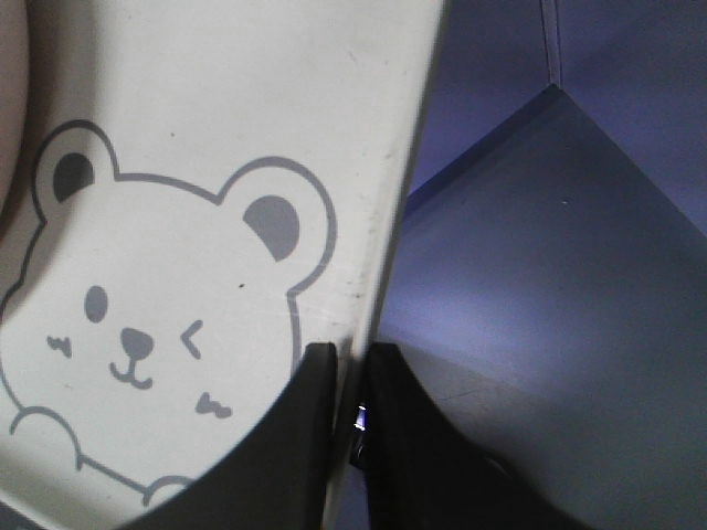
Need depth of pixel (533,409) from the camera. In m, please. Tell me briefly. Around 1.008 meters.
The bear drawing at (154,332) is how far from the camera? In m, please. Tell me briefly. 0.162 meters, roughly.
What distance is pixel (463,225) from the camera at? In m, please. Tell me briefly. I'd say 1.011 meters.
